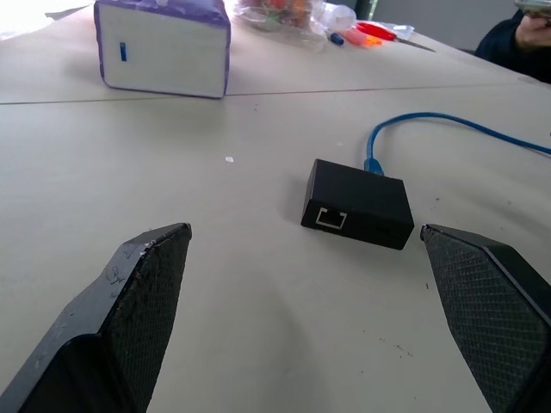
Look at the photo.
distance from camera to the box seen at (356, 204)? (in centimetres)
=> 17.7
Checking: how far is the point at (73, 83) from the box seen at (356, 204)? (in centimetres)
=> 23.4
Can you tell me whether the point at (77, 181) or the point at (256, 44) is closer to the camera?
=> point at (77, 181)
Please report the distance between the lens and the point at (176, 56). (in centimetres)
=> 25.6
